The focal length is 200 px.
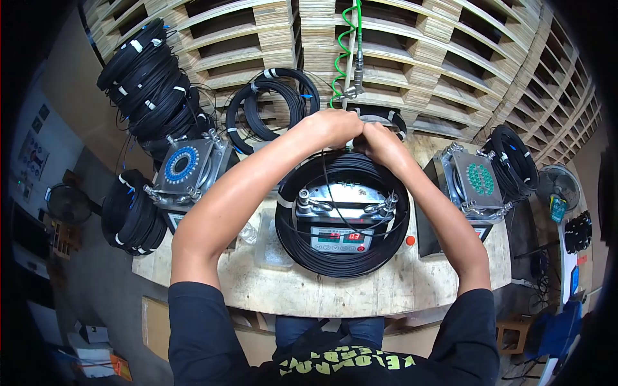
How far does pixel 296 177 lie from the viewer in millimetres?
400

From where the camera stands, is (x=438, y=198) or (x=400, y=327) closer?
(x=438, y=198)

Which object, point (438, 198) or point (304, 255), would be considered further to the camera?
point (304, 255)

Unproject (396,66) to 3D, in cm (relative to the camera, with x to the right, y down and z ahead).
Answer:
(39.3, -60.9, 71.7)

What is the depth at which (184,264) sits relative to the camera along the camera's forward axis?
19.1 cm

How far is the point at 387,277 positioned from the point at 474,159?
46.8 centimetres

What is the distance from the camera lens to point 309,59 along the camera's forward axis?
0.630m

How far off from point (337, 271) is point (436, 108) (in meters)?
0.918

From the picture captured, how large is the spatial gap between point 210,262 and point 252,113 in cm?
72.4

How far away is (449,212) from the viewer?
0.916 feet

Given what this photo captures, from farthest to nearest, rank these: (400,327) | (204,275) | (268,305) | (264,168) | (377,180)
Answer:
(400,327), (268,305), (377,180), (264,168), (204,275)

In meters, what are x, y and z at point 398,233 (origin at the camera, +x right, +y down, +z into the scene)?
(0.198, 0.086, 0.417)

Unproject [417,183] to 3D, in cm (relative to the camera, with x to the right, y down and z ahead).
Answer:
(17.3, -2.0, 29.3)

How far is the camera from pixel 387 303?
1.748 feet

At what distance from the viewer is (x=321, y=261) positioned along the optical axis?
18.65 inches

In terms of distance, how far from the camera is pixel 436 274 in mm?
561

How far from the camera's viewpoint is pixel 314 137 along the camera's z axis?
27.0 cm

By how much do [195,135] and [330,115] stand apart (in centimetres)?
64.6

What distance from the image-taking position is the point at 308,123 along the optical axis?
0.274m

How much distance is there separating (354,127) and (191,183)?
399 mm

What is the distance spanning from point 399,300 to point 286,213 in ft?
1.551

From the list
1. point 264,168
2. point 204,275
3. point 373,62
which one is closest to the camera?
point 204,275

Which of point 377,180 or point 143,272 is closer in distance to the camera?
point 377,180
